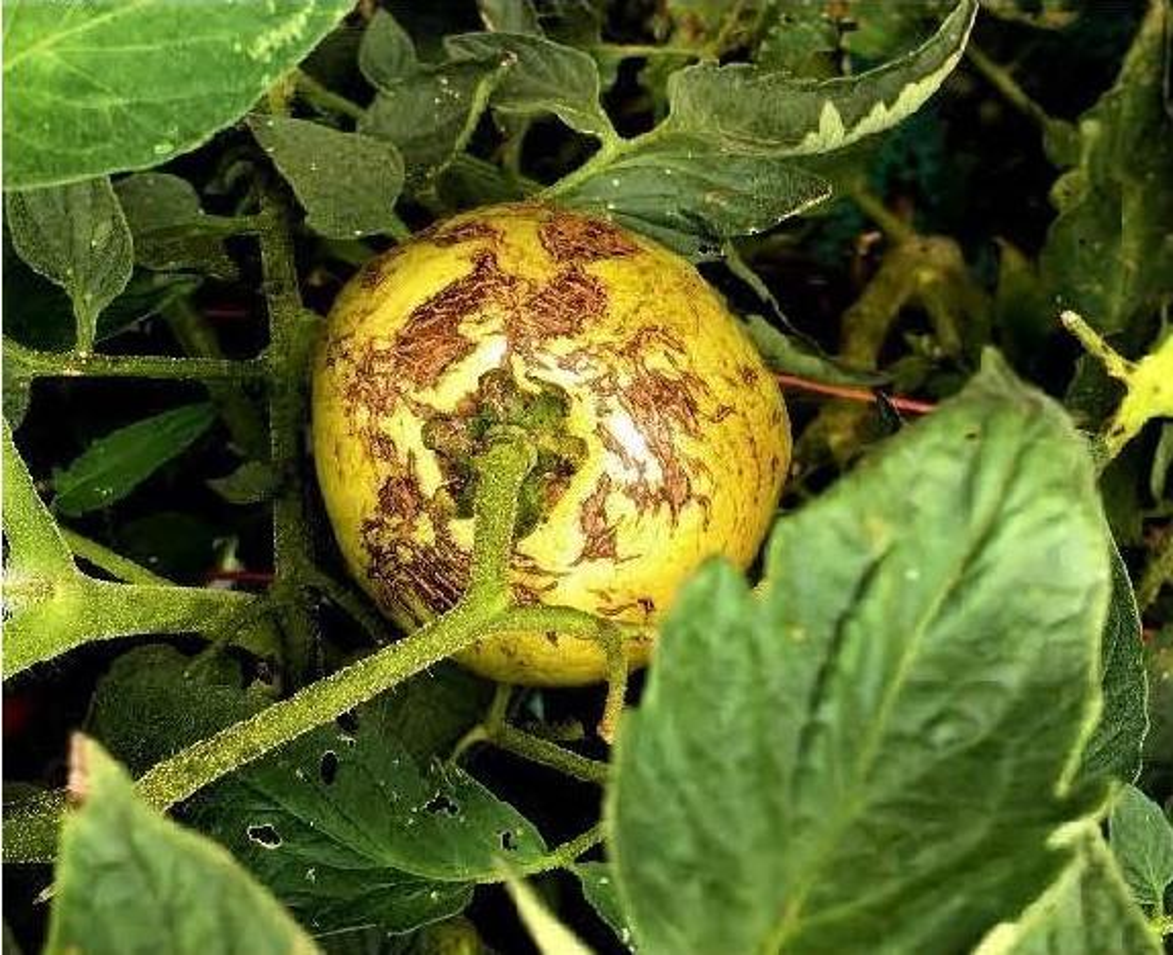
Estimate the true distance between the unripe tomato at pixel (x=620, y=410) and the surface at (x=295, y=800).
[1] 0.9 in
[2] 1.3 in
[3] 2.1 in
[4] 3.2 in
4
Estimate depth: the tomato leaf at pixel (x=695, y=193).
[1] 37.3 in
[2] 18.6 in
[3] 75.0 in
2
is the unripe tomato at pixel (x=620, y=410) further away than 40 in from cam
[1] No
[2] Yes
1
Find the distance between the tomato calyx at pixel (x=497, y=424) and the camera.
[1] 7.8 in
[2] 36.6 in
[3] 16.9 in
3
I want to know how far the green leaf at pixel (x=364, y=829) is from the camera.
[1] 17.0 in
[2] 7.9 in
1
